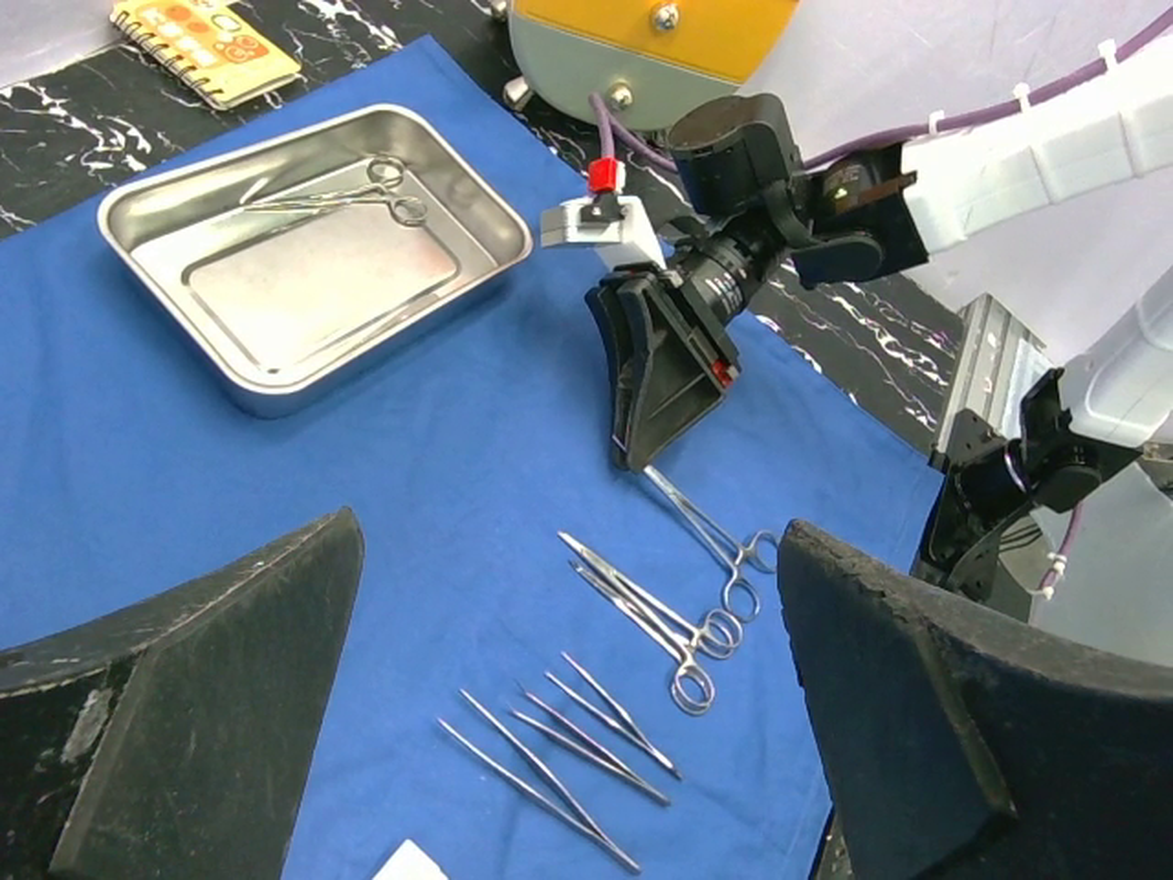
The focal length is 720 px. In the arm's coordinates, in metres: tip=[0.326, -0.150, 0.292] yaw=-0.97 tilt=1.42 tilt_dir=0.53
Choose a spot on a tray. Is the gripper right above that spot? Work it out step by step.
Tray: at (290, 301)
Going straight down, the gripper lands at: (351, 728)
Error right in the image ≈ -0.081 m
Error up in the image ≈ 0.255 m
Image right, in the arm's axes = (cos(yaw), sin(yaw)) = (cos(-0.97), sin(-0.97)) = (0.565, -0.825)
Image up, in the arm's axes = (-sin(yaw), cos(yaw)) = (0.825, 0.565)
Move = error right * image right + error up * image up = -0.081 * (0.565, -0.825) + 0.255 * (0.825, 0.565) = (0.165, 0.211) m
Target = tip + move = (0.326, -0.150) + (0.165, 0.211) = (0.491, 0.061) m
Distance to move = sqrt(0.165^2 + 0.211^2) = 0.268 m
Lined up (within 0.02 m)? 0.268 >= 0.02, so no
